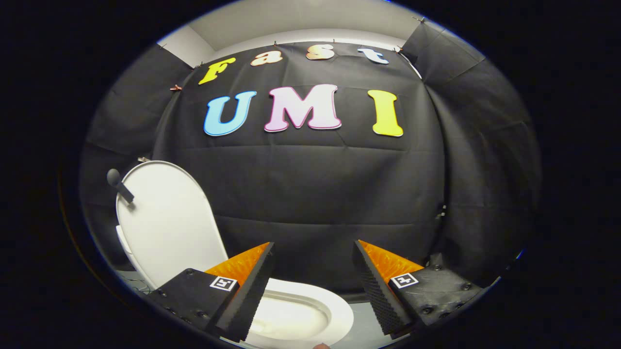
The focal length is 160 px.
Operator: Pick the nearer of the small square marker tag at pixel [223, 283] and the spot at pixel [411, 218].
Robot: small square marker tag at pixel [223, 283]
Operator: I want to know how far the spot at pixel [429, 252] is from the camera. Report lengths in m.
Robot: 0.65
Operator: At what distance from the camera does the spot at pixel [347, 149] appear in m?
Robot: 0.69
